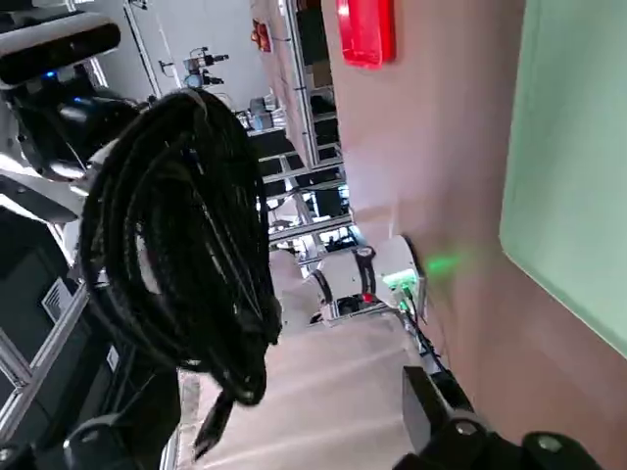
Report the pale mint-green rectangular tray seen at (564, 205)'s offset above or below the gripper's aim line in the gripper frame. Measure in centimetres. No need to be exact. Positive means down. -> -6
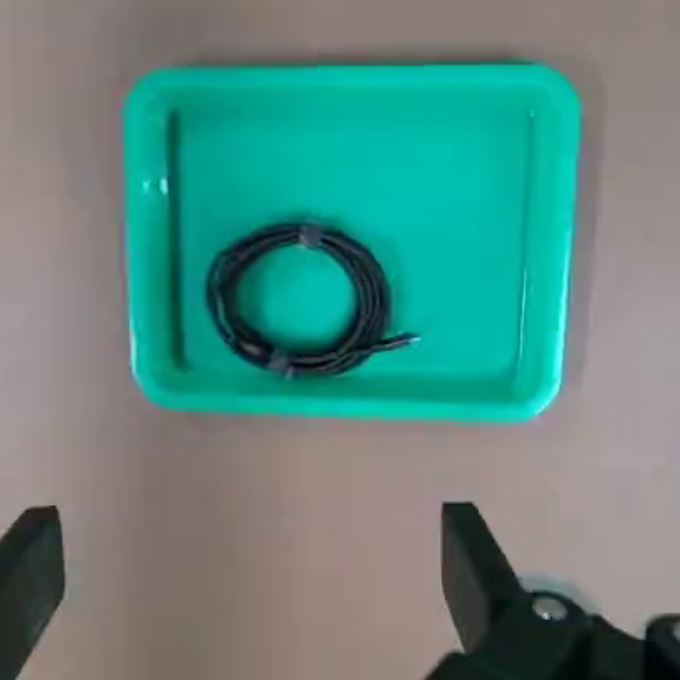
Report the green tray seen at (442, 163)'s offset above or below the gripper's aim line in the gripper frame. Measure in centimetres. No need to be exact. Positive means down. -> -10
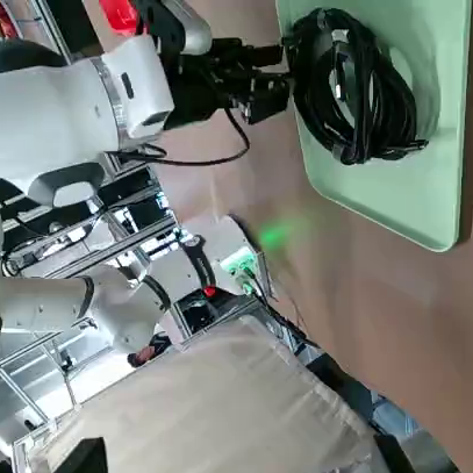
Report the pale mint-green rectangular tray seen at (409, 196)'s offset above or below the gripper's aim line in the gripper frame. Measure in centimetres. No need to be exact. Use signs: + is down. -> -11
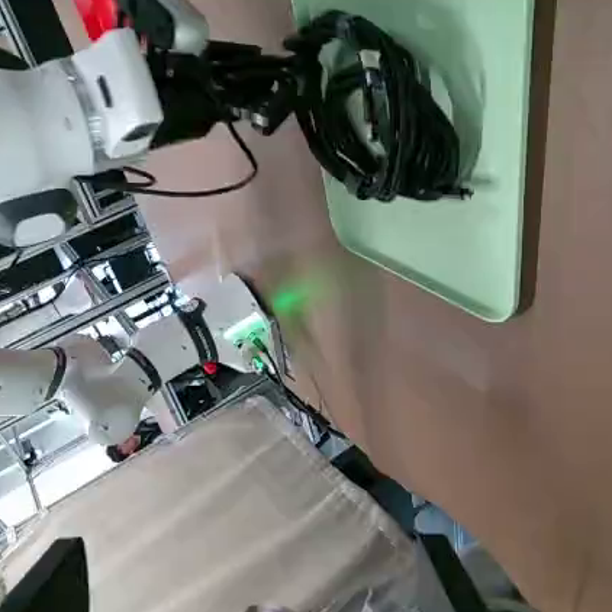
Report the pale mint-green rectangular tray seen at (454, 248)'s offset above or below the gripper's aim line in the gripper frame. Measure in centimetres. No need to be exact. Use signs: + is down. -> -10
